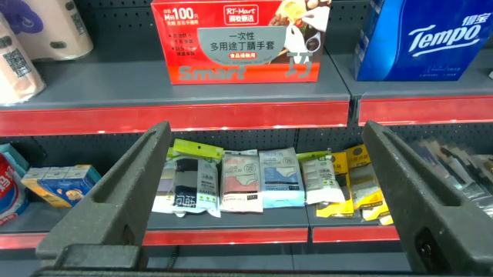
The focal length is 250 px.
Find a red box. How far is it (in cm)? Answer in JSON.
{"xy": [239, 41], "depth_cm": 36.5}
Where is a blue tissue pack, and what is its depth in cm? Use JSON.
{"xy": [424, 37], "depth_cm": 35.5}
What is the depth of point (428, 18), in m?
0.336
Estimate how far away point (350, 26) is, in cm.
59.2
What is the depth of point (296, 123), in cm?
38.7
